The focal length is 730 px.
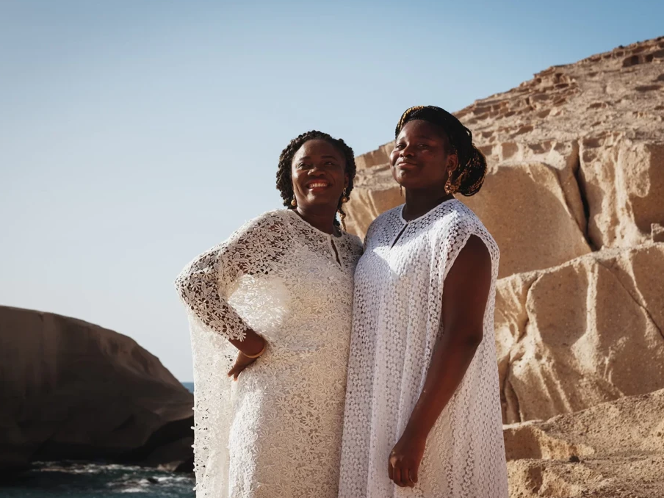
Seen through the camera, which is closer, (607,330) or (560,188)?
(607,330)

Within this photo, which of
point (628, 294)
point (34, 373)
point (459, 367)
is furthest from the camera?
point (34, 373)

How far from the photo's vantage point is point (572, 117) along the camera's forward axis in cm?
954

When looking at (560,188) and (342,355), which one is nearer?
(342,355)

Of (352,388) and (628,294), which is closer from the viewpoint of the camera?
(352,388)

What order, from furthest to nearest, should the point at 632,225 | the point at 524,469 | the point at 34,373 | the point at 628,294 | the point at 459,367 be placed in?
the point at 34,373 > the point at 632,225 > the point at 628,294 > the point at 524,469 > the point at 459,367

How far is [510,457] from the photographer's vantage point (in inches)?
195

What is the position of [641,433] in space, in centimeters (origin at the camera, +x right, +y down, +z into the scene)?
(186, 111, 439)

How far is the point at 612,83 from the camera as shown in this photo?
1059 cm

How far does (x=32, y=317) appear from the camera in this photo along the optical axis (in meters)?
15.2

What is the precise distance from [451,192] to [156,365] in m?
15.0

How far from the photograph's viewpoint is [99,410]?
15.1 metres

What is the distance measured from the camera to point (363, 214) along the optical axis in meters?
9.67

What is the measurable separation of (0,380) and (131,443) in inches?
115

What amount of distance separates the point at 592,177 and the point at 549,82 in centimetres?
454

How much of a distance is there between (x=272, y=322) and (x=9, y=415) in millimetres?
13480

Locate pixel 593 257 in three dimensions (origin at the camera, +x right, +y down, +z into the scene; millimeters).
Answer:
(2133, 69, 5954)

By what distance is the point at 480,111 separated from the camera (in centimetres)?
1192

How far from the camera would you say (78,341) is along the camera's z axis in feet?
50.9

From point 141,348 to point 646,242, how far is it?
12677 millimetres

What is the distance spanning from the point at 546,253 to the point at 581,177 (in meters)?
0.94

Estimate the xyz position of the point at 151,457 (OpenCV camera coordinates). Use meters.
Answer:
(-3.76, 4.36, 15.16)

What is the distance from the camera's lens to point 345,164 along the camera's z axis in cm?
314
